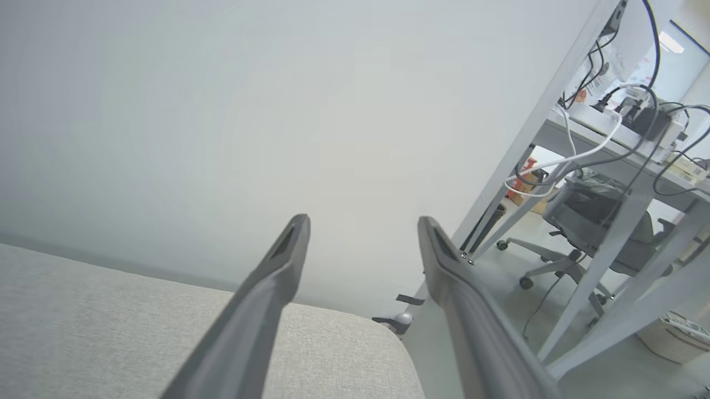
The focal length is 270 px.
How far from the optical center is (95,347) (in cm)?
25.7

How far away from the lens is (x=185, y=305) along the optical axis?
0.338 meters

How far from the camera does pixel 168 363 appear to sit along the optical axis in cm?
27.3

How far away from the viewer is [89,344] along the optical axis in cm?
25.7

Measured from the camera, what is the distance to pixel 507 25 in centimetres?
31.6

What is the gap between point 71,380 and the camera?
0.225 metres

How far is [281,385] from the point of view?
28.7cm

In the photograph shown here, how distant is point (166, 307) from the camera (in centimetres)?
32.8
